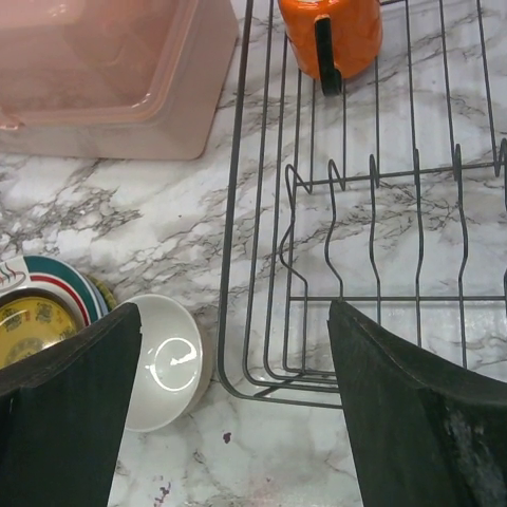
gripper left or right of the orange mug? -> Left
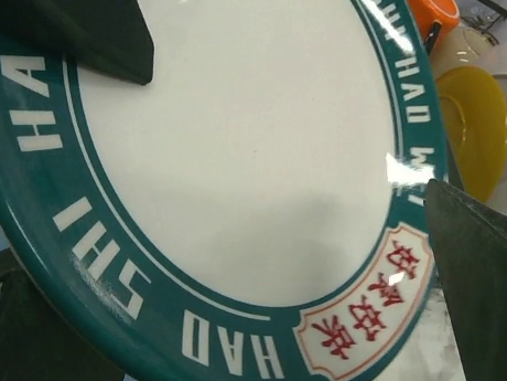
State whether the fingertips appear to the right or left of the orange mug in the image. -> Left
